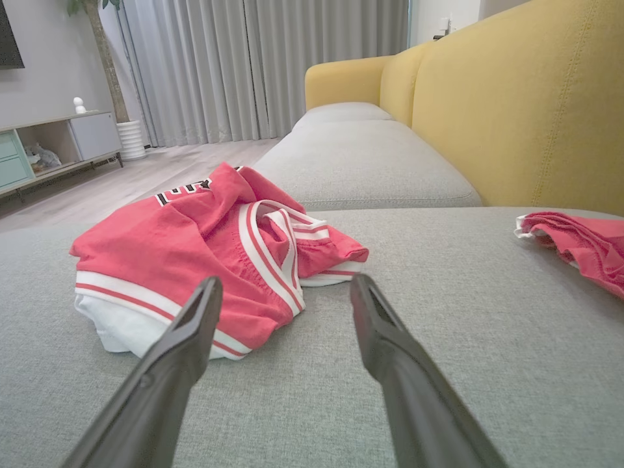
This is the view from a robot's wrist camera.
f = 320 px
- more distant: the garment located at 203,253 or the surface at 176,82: The surface at 176,82.
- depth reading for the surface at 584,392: 0.19 metres.
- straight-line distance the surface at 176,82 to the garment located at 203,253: 4.10 metres.
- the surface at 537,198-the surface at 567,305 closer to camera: The surface at 567,305.
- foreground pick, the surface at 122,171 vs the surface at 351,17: The surface at 122,171.
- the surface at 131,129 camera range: 3.09 metres.
